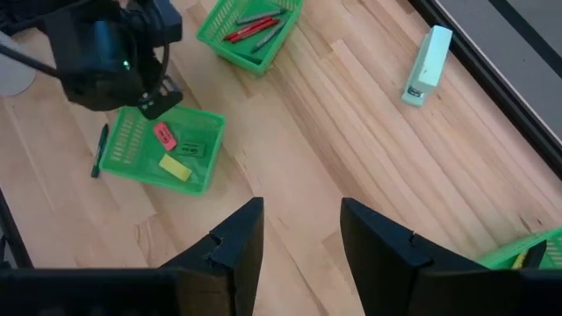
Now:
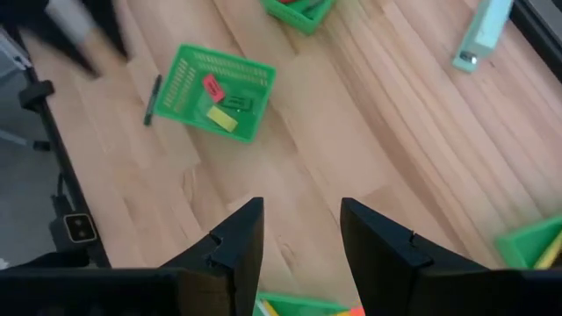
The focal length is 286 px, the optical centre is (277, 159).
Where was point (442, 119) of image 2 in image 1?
[395, 154]
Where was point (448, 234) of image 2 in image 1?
hidden
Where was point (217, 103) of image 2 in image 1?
[169, 151]
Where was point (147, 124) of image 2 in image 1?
[96, 176]
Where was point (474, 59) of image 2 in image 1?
[422, 94]
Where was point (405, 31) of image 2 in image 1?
[354, 67]
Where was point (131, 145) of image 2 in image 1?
[81, 200]
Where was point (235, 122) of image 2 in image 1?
[189, 170]
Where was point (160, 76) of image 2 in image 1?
[107, 126]
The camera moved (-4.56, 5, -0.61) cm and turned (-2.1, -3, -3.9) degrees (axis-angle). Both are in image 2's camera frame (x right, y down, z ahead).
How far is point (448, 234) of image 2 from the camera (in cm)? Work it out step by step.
Same point in image 1: hidden, so can't triangulate
Depth by eye ≈ 39.7 cm
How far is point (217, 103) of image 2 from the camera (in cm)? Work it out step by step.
Same point in image 1: (169, 151)
Lens distortion: small
Without the rotation = (169, 151) rotated by (2.1, 3, 3.9) degrees = (187, 134)
Disparity in y = 134 − 103 = 31 px
Pixels from centre = 134 − 159 = -25 px
Depth = (focal length × move down − pixels from centre × move ahead) / disparity = (286 × 5 − (-25) × (-0.61)) / 31 = (1430 − 15.25) / 31 = 1414.75 / 31 = 45.6 cm
